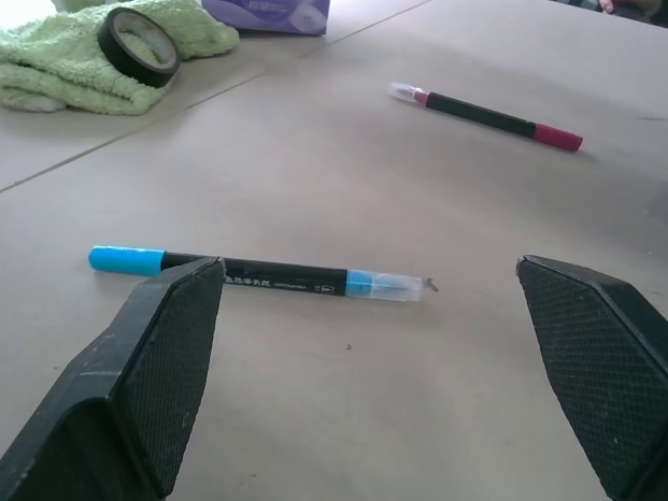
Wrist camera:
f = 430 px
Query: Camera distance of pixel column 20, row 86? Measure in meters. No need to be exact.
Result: 0.26 m
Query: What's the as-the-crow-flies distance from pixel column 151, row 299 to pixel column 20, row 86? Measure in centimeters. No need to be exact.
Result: 27 cm
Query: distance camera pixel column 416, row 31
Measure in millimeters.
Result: 438 mm
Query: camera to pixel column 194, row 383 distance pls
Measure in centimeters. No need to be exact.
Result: 8 cm
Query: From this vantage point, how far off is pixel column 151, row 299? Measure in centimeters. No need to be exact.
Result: 7 cm
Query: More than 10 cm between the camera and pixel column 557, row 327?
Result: no
